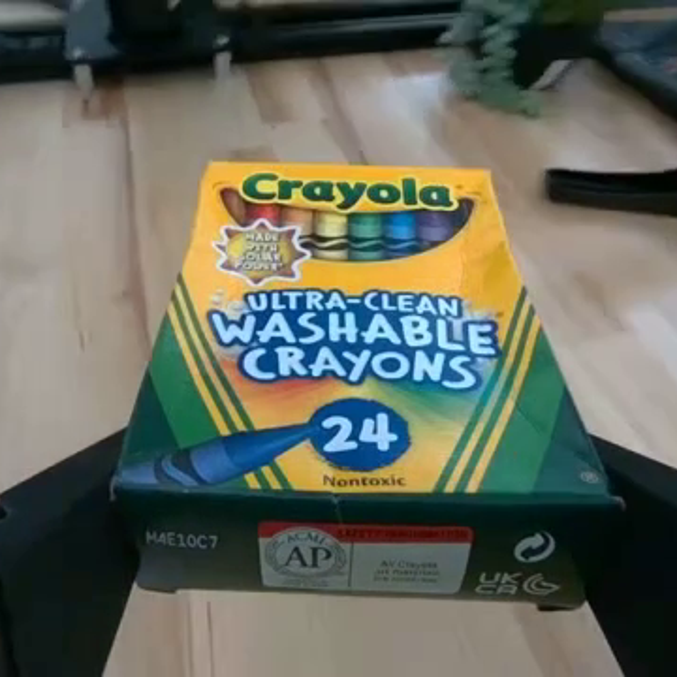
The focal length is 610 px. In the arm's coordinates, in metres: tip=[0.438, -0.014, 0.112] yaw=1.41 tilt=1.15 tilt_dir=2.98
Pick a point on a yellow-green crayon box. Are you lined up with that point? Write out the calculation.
Yellow-green crayon box: pixel (360, 459)
Spot straight below the gripper: (357, 448)
Error right in the image ≈ -0.003 m
Error up in the image ≈ -0.019 m
Image right, in the arm's axes = (cos(yaw), sin(yaw)) = (cos(1.41), sin(1.41)) = (0.160, 0.987)
Image up, in the arm's axes = (-sin(yaw), cos(yaw)) = (-0.987, 0.160)
Move = error right × image right + error up × image up = -0.003 × (0.160, 0.987) + (-0.019) × (-0.987, 0.160) = (0.018, -0.006) m
Target = tip + move = (0.438, -0.014) + (0.018, -0.006) = (0.456, -0.020) m
Distance to move = √(0.018² + (-0.006)²) = 0.019 m
Lined up (within 0.02 m)? 0.019 < 0.02, so yes
